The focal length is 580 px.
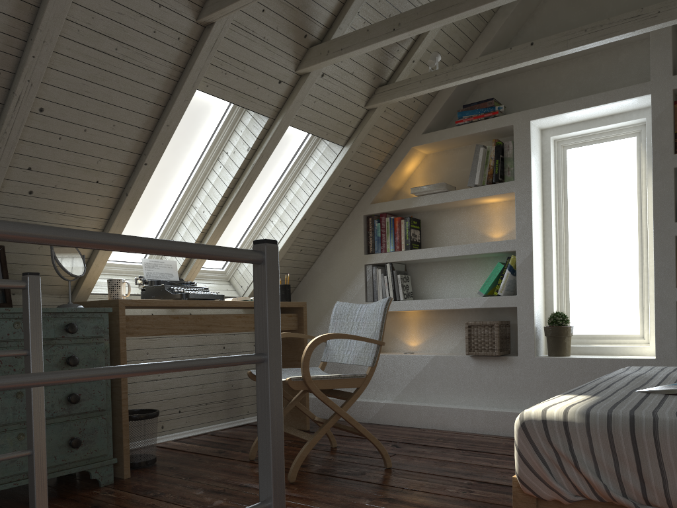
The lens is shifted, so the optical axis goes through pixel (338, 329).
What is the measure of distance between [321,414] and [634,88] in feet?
8.81

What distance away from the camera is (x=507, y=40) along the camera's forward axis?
3.47 m

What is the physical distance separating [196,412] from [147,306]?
42.6 inches

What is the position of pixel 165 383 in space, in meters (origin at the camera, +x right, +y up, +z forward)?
(-1.02, -0.32, 3.44)

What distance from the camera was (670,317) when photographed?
288cm

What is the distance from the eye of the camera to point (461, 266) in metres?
3.73

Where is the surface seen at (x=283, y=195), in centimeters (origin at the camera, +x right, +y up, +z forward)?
(-35, 85, 368)

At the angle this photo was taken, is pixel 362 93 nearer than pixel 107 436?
No

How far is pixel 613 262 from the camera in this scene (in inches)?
132

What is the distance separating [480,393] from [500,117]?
5.28ft

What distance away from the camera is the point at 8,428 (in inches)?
85.9

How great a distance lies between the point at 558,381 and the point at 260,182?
211 cm

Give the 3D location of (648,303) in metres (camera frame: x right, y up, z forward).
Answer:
(1.70, 0.14, 3.19)

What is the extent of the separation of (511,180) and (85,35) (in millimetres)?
2293

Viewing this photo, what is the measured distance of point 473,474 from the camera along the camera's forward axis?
2.53 metres

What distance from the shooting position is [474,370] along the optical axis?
11.4 ft

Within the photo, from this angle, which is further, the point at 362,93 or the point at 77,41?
the point at 362,93

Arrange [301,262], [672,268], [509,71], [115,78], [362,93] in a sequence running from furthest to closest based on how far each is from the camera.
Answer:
[301,262] > [509,71] > [362,93] > [672,268] > [115,78]

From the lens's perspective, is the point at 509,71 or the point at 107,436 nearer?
the point at 107,436

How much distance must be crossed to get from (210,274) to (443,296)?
1543mm

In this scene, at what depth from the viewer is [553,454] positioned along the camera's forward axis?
138 cm

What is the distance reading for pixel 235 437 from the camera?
347 cm

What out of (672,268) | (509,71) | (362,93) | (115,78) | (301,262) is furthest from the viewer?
(301,262)
